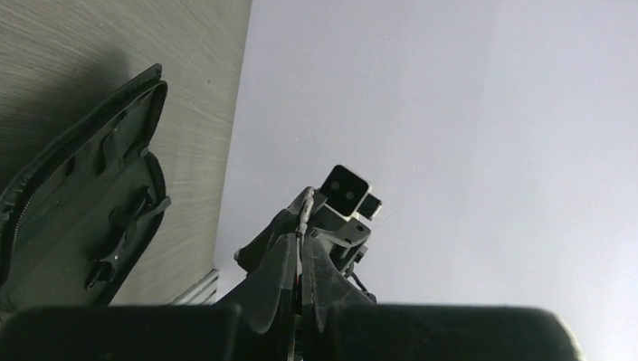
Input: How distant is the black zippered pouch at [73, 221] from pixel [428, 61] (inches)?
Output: 27.5 in
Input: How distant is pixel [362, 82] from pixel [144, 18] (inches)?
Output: 19.5 in
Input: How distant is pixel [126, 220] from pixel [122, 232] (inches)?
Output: 0.5 in
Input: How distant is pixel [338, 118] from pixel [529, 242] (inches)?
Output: 17.7 in
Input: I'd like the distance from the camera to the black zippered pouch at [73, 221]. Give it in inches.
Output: 11.8 in
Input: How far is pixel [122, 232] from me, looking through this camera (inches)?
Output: 13.8 in
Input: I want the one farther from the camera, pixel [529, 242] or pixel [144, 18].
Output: pixel [529, 242]
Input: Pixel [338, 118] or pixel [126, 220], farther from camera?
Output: pixel [338, 118]
